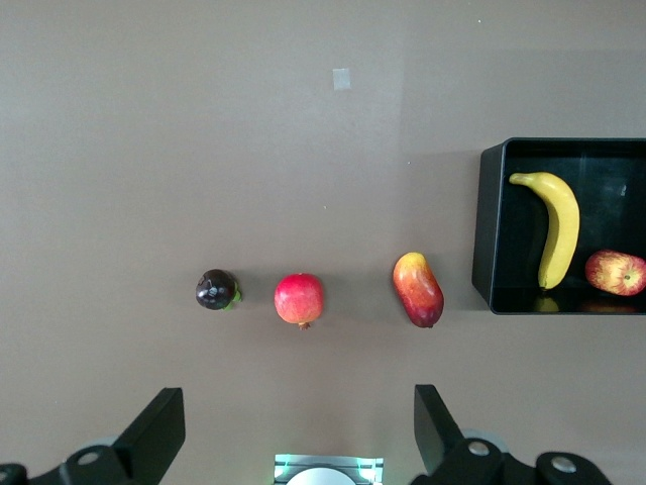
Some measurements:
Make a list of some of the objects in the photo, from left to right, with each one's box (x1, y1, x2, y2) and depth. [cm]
- red apple: [275, 273, 324, 329], 58.3 cm
- black plastic bin: [472, 138, 646, 314], 60.6 cm
- yellow banana: [510, 172, 580, 290], 58.0 cm
- red apple: [585, 250, 646, 296], 57.9 cm

